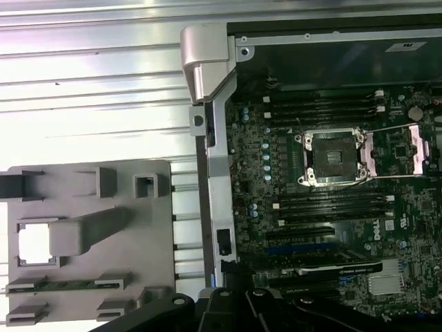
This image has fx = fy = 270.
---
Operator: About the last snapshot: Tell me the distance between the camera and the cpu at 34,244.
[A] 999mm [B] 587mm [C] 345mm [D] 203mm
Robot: C
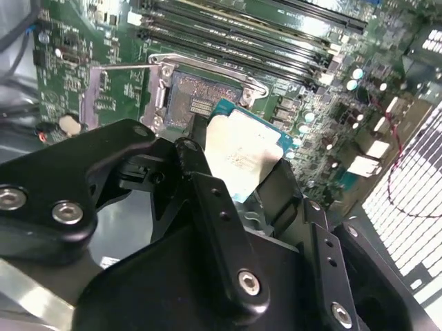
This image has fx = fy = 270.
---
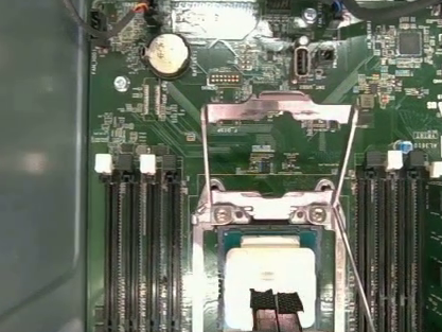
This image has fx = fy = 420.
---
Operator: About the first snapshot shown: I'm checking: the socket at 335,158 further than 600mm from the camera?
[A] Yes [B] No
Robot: B
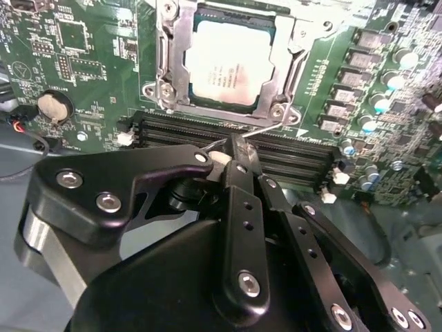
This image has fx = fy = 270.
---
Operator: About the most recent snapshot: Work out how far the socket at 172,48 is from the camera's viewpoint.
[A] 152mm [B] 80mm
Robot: A
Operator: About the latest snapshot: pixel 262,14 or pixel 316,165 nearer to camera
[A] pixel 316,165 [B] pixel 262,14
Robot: B
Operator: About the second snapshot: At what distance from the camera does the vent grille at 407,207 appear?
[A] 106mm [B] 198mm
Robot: B
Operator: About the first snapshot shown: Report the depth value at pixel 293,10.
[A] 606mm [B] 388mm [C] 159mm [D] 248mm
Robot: B
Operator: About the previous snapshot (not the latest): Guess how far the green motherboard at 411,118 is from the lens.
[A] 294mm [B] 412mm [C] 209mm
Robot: C
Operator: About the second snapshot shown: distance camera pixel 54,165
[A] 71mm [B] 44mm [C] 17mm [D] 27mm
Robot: A
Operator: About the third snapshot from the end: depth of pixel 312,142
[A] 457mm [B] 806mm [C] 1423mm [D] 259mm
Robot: D
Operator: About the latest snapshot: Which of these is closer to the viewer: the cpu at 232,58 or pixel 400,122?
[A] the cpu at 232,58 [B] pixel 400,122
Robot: A
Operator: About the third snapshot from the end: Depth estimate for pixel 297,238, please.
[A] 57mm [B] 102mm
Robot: B
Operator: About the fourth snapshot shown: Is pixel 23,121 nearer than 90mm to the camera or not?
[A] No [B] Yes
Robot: A
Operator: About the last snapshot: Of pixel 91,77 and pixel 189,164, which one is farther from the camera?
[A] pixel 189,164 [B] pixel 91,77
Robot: B
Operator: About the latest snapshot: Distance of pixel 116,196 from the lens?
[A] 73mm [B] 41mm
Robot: A
